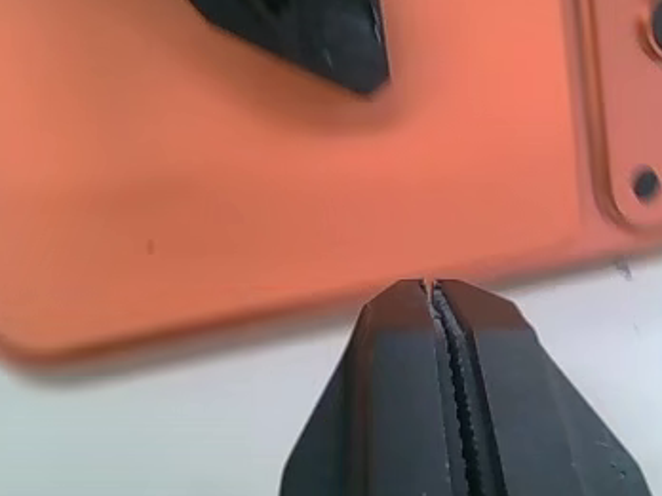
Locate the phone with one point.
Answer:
(261, 141)

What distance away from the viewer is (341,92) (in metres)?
0.13

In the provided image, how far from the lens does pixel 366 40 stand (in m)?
0.12

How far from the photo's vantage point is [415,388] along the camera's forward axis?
69 mm

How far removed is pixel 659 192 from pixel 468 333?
108 mm

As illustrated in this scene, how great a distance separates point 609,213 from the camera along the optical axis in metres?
0.16

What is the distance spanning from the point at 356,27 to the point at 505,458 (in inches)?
3.22

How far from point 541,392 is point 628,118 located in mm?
110

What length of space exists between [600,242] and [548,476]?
0.371ft

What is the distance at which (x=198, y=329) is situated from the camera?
0.14 meters

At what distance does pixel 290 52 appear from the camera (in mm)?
121

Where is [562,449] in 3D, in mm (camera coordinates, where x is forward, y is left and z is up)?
(63, -20, -17)

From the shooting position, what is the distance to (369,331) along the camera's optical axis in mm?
78

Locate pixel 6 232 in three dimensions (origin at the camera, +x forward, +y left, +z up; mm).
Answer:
(121, 51, 2)

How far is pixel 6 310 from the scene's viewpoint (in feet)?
0.41
